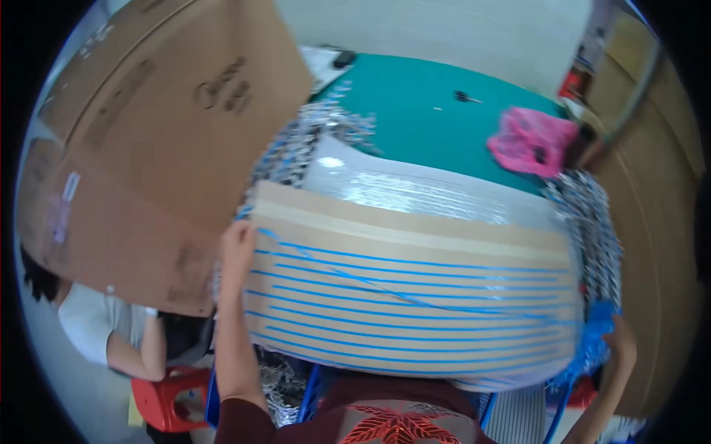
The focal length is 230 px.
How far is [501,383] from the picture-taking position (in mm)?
357

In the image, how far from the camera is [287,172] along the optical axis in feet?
1.69

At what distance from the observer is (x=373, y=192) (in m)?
0.55

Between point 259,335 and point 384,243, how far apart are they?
1.137ft

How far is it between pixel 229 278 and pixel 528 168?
804mm

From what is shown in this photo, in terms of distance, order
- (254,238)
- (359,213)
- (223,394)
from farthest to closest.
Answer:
(359,213) > (254,238) > (223,394)

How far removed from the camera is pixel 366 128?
24.78 inches

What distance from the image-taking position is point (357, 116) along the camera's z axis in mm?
657

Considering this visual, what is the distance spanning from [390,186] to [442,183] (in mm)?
137

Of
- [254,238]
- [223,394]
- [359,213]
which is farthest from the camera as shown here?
[359,213]

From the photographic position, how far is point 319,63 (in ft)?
2.72

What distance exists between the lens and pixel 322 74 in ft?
2.55

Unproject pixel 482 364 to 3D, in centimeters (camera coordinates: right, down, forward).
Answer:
(24.7, 28.1, 35.3)

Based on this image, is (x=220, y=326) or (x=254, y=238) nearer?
(x=220, y=326)

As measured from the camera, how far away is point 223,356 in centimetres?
28.1

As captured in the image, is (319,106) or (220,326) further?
(319,106)

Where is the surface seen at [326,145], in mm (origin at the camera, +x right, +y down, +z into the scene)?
(-89, -210, 561)

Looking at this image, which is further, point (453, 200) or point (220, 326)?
point (453, 200)

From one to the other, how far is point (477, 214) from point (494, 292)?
20.1 centimetres

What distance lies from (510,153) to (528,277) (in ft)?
1.22

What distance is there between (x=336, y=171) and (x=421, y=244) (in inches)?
10.63

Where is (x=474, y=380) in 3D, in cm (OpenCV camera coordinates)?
(24.5, 33.3, 36.7)

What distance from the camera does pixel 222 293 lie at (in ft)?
1.01
